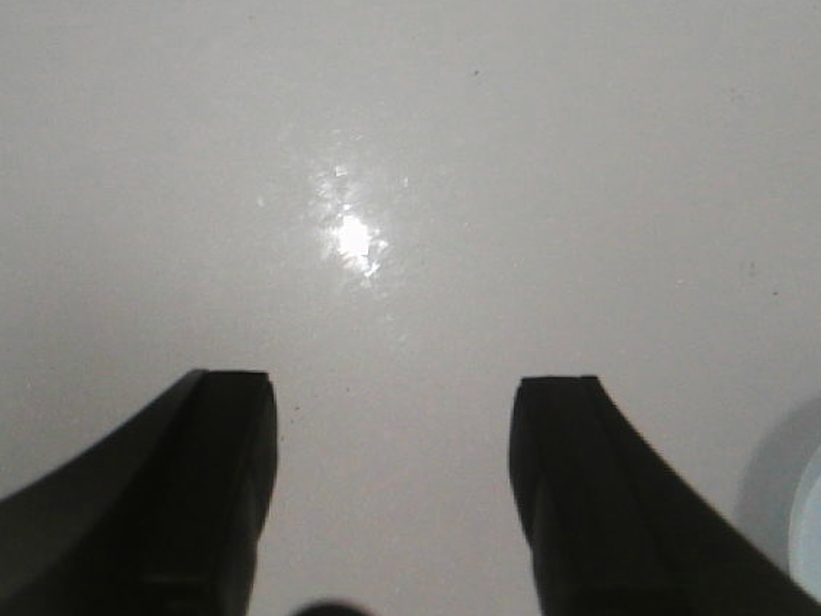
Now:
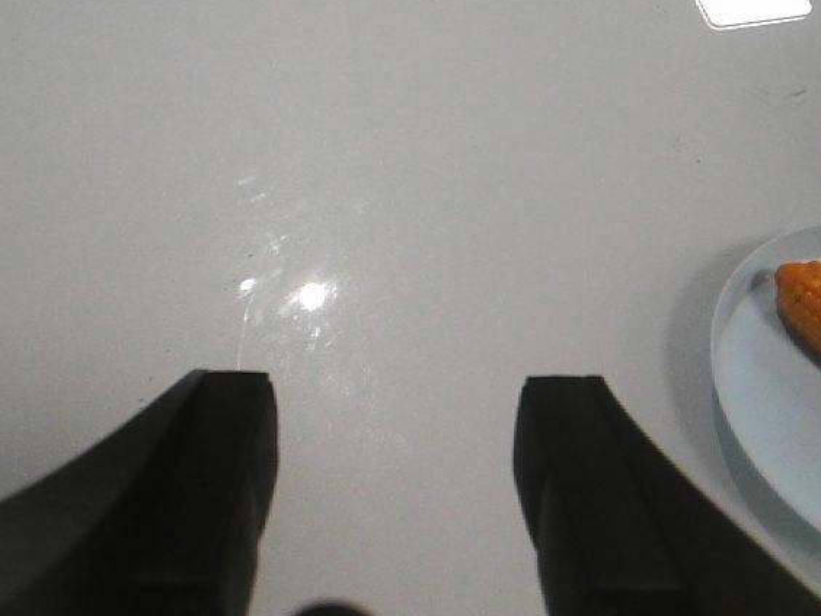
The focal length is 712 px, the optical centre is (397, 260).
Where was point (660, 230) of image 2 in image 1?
[728, 379]
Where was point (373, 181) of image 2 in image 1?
[415, 318]
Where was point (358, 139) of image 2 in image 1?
[398, 265]
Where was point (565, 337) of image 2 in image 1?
hidden
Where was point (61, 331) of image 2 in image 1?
hidden
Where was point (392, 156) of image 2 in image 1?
[434, 286]
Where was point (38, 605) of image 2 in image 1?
on the gripper
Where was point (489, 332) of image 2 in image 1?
hidden
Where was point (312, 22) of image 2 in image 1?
[343, 117]
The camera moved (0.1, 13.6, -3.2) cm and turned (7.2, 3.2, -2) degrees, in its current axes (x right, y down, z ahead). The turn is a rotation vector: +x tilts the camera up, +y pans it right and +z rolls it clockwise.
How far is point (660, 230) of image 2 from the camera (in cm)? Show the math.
In image 1: (728, 379)
Lens distortion: small
With the camera's turn undone = (728, 379) rotated by (-7.2, -3.2, 2) degrees = (684, 480)
Disparity in y = 480 − 230 = 250 px
Pixels from centre = 480 − 260 = 220 px
Depth = (focal length × move down − pixels from centre × move ahead) / disparity = (712 × 13.6 − 220 × (-3.2)) / 250 = (9683.2 − (-704)) / 250 = 10387.2 / 250 = 41.5 cm
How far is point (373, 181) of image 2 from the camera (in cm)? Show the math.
In image 1: (415, 318)
Lens distortion: small
With the camera's turn undone = (415, 318) rotated by (-7.2, -3.2, 2) degrees = (371, 409)
Disparity in y = 409 − 181 = 228 px
Pixels from centre = 409 − 260 = 149 px
Depth = (focal length × move down − pixels from centre × move ahead) / disparity = (712 × 13.6 − 149 × (-3.2)) / 228 = (9683.2 − (-476.8)) / 228 = 10160 / 228 = 44.6 cm
